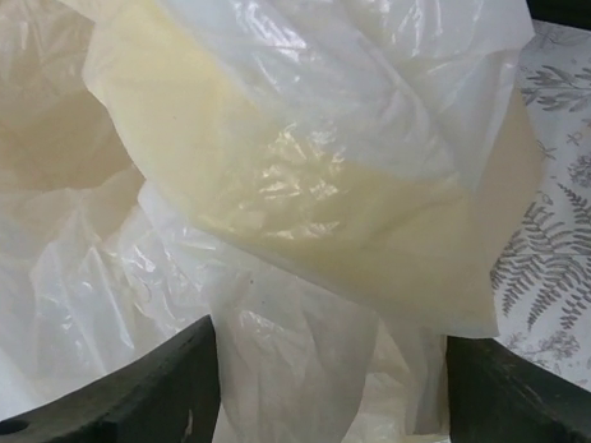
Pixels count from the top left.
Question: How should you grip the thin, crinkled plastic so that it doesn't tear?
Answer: Gently, pinching a gathered fold

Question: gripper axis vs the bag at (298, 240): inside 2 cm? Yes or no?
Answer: No

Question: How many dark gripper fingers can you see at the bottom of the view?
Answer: Two

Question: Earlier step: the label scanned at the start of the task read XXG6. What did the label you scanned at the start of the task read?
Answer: The label read XXG6.

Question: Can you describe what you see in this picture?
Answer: Crumpled, translucent whitish and pale yellow plastic fills most of the view, with two dark gripper fingers at the bottom and a white surface with a grey leaf pattern on the right.

